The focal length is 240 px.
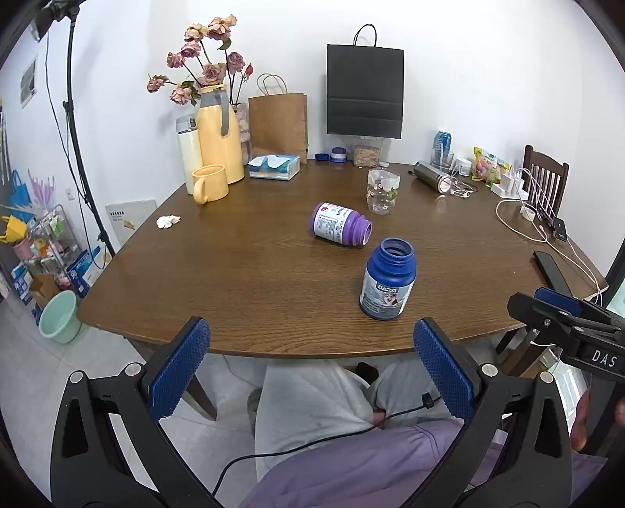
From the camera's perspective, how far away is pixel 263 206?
55.2cm

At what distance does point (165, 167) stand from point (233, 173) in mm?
502

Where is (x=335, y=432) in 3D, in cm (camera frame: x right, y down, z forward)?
(3.7, 26.9, 27.7)

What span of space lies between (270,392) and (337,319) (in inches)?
7.50

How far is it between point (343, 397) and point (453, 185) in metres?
0.736

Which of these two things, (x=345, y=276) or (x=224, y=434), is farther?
(x=224, y=434)

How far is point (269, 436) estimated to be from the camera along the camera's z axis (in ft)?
0.908

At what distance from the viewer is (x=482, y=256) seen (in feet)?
1.318

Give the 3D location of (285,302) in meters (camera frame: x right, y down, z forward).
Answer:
(-0.034, 0.073, 0.324)

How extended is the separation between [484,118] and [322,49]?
730mm

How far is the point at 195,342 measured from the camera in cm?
8.7

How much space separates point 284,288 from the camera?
1.131 ft

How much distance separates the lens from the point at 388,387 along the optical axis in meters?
0.415

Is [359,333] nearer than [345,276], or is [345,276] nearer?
[359,333]

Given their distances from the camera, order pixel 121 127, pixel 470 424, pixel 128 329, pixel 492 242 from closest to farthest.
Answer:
pixel 470 424 → pixel 128 329 → pixel 492 242 → pixel 121 127

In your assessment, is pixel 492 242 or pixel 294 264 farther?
pixel 492 242

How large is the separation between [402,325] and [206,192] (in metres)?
0.533

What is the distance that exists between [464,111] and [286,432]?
1162 millimetres

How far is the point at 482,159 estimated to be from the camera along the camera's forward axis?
0.773m

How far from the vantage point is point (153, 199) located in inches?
38.83

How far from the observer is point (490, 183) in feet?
2.460

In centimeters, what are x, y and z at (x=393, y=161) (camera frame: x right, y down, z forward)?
(33.6, -35.4, 89.1)

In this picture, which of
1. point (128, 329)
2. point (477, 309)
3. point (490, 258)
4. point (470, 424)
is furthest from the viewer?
point (490, 258)
